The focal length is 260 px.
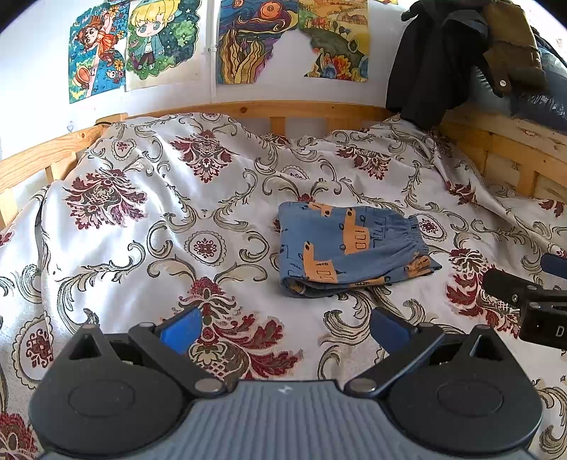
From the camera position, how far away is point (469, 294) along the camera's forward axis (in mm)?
291

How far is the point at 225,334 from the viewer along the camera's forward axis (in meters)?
0.25

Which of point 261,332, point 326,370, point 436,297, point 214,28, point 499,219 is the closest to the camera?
point 326,370

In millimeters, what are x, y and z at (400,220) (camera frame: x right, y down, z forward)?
(174, -38, 378)

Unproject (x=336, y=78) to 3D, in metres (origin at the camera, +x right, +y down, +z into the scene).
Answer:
(0.170, -0.578, 0.769)

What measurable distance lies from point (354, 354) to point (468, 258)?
252 millimetres

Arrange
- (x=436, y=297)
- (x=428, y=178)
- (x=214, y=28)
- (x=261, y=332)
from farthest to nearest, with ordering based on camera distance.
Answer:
(x=214, y=28) > (x=428, y=178) > (x=436, y=297) > (x=261, y=332)

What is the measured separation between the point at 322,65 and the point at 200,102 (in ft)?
1.41

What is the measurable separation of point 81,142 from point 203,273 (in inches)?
22.24

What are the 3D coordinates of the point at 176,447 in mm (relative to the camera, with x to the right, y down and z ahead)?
(-21, 38, 35)

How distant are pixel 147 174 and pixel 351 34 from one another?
81.8cm

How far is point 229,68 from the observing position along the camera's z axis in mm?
693

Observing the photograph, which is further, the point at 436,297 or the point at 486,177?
the point at 486,177

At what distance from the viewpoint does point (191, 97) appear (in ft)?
2.34

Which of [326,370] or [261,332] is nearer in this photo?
[326,370]

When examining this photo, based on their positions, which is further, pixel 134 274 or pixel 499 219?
pixel 499 219

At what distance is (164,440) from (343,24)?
1046 millimetres

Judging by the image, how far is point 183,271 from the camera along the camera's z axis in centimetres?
32.2

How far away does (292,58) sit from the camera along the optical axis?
714mm

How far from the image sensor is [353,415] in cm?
4.5

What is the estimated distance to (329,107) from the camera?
763 millimetres

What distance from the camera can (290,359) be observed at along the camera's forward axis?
0.747 feet

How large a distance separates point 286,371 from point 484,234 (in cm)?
41.9
